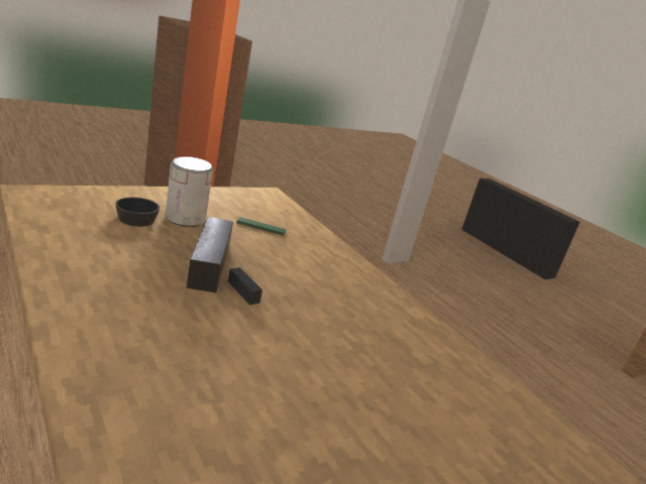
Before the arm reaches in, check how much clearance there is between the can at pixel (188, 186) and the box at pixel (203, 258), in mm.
About 57 millimeters
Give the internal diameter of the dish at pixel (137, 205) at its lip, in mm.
About 67 millimeters
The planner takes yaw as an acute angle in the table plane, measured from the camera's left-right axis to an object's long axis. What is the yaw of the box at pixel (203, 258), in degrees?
About 88 deg
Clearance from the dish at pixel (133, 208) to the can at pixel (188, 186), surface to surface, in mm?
About 14 millimeters
